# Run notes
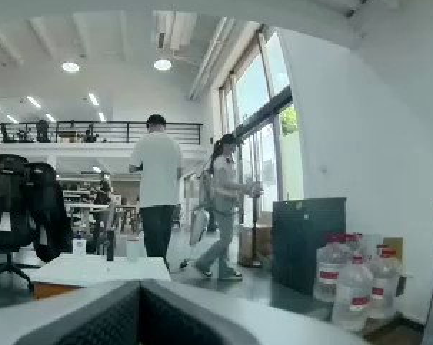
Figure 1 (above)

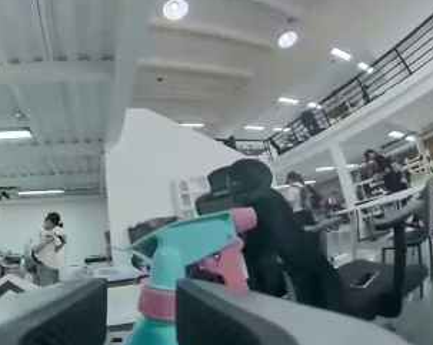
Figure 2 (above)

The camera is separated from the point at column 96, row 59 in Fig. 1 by 5.85 m.
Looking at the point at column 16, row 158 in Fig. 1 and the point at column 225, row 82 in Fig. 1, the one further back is the point at column 225, row 82 in Fig. 1.
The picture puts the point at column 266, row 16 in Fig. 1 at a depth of 1.70 m.
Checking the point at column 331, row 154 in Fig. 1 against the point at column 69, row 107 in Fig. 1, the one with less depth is the point at column 331, row 154 in Fig. 1.
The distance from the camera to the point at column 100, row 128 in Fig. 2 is 3.01 m.
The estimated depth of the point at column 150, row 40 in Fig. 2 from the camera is 4.90 m.
